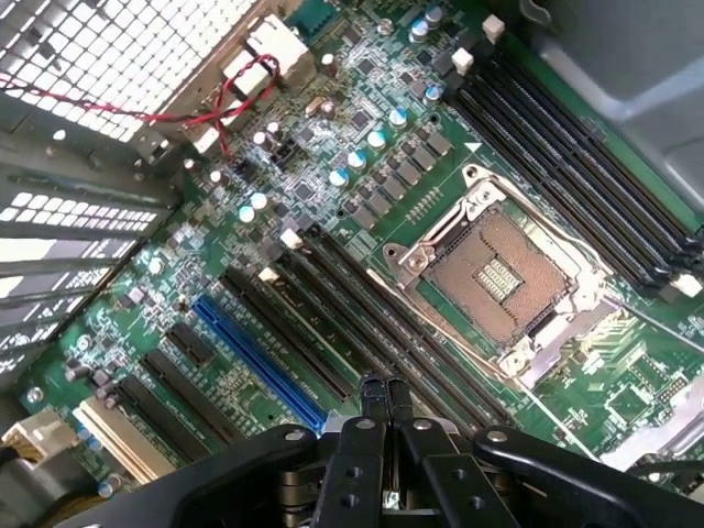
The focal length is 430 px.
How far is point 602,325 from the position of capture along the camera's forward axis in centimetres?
21.4

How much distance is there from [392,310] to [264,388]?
0.079m

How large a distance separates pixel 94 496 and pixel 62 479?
0.019 meters

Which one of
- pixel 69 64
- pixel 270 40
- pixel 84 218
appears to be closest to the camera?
pixel 69 64

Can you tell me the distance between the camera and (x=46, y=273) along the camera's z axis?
179 mm

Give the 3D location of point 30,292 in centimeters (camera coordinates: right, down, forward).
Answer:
(-13.6, 1.0, 18.2)

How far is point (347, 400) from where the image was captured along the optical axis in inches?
8.82

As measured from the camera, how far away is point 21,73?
12.7 centimetres

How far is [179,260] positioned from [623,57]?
0.737 ft

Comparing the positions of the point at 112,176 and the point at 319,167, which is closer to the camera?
the point at 112,176

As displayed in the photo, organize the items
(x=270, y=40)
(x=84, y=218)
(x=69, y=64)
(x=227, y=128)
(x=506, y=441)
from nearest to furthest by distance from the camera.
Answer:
(x=506, y=441)
(x=69, y=64)
(x=84, y=218)
(x=270, y=40)
(x=227, y=128)

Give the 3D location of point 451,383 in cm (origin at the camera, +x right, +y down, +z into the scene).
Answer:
(5.1, 5.8, 22.0)

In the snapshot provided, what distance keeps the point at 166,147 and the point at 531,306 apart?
191mm

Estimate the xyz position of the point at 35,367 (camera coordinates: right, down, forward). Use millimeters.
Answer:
(-174, 55, 235)

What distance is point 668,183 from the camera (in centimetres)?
20.7

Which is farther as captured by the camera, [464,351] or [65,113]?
[464,351]

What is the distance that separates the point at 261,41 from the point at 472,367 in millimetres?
185

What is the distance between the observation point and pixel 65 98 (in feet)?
0.470

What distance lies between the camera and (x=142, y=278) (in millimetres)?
230

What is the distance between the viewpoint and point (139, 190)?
0.193 meters

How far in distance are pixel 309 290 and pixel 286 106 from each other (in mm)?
95

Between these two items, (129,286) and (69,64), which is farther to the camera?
(129,286)

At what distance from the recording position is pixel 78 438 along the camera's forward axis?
0.769 feet
